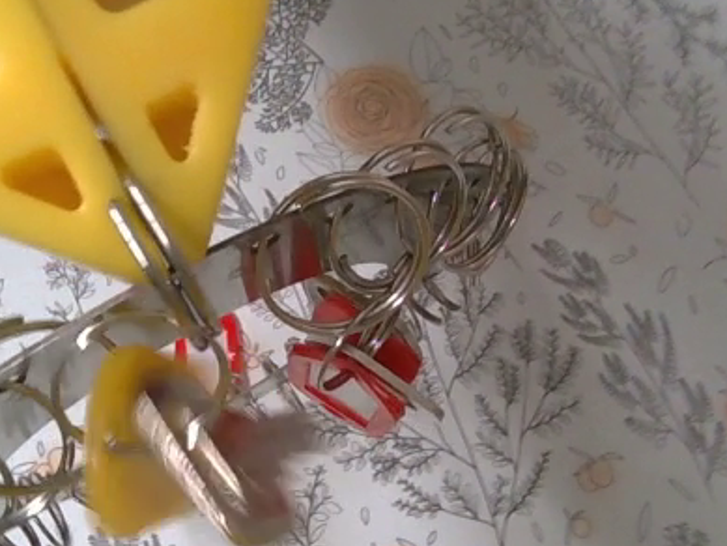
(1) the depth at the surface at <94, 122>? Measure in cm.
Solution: The camera is 6.6 centimeters from the surface at <94, 122>.
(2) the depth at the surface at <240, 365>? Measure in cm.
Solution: The camera is 25.1 centimeters from the surface at <240, 365>.
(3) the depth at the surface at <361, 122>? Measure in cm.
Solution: The camera is 29.3 centimeters from the surface at <361, 122>.
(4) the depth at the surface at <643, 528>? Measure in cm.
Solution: The camera is 25.5 centimeters from the surface at <643, 528>.
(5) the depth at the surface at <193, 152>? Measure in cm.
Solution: The camera is 6.8 centimeters from the surface at <193, 152>.
